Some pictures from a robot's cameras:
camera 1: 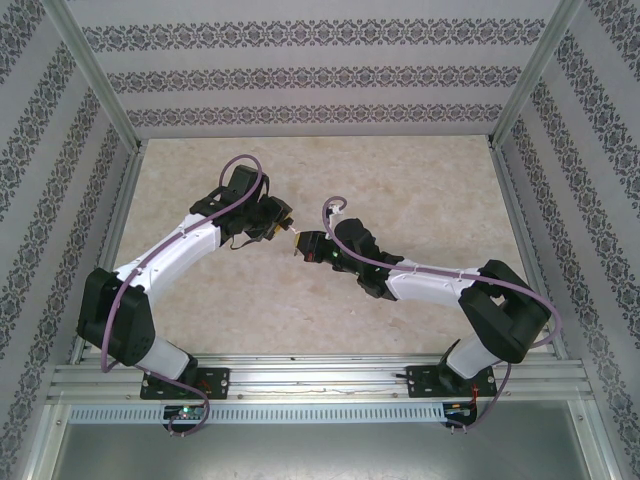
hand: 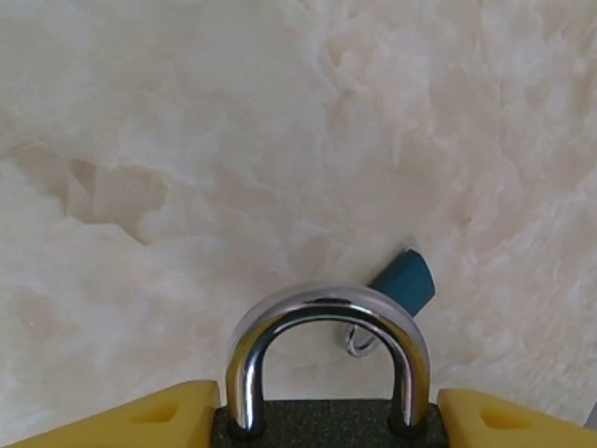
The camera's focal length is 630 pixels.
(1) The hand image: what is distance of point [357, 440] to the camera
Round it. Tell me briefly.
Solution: In camera coordinates, point [357, 440] has a depth of 9 cm.
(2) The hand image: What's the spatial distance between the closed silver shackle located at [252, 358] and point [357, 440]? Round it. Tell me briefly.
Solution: The Euclidean distance from the closed silver shackle located at [252, 358] to point [357, 440] measures 2 cm.
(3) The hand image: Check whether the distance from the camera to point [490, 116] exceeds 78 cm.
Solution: no
